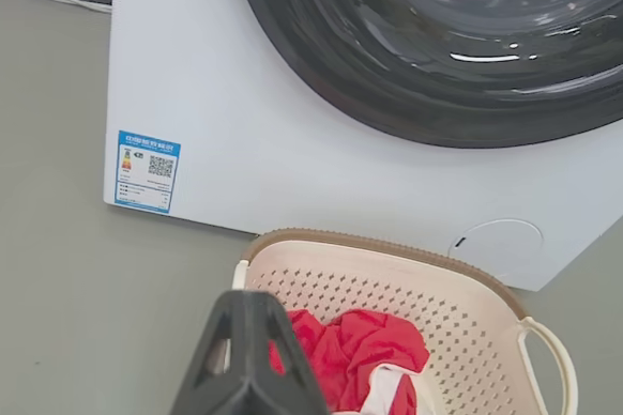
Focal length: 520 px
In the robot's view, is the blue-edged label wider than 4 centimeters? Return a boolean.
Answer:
True
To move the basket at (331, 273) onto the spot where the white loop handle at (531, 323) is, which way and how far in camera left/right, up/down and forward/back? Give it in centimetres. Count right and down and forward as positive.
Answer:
(17.9, 4.3, -4.7)
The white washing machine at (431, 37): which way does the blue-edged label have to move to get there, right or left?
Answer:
right
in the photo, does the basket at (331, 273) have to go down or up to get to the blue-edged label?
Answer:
up
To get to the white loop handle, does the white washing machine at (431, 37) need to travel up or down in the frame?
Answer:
down
